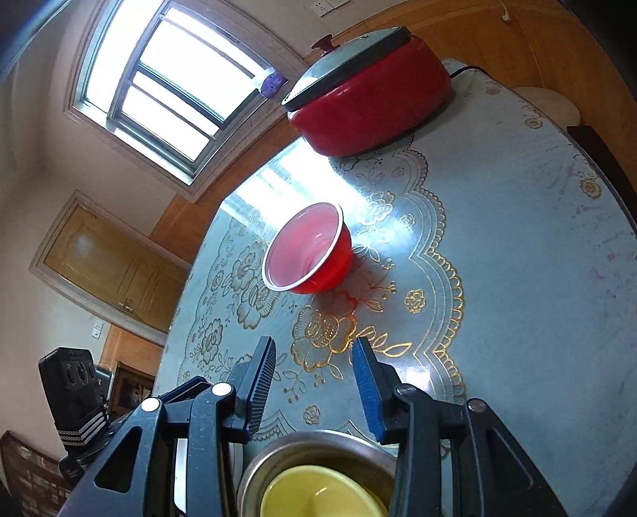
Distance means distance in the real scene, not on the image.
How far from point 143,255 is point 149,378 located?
1435 millimetres

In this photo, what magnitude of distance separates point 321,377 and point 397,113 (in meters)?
0.367

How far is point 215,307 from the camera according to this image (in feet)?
1.576

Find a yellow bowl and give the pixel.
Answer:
(323, 495)

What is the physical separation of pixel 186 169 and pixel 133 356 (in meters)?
1.933

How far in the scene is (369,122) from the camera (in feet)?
1.019

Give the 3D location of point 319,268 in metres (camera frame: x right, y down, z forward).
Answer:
(0.005, -0.008, 0.220)

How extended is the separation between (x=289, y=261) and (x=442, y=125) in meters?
0.303

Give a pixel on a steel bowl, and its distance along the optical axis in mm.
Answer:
(302,444), 140 mm

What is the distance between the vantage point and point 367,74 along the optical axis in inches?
9.82

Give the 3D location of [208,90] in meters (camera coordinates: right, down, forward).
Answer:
(-0.664, -1.180, 1.096)

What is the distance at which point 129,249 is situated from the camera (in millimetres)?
2219

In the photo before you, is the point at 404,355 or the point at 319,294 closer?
the point at 404,355

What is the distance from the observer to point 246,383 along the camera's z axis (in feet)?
0.274

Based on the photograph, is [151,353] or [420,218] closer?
[420,218]

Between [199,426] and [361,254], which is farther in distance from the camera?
[361,254]

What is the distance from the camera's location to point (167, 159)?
1.539 metres

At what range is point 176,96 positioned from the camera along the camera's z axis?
108.0 cm

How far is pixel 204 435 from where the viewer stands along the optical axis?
54 millimetres
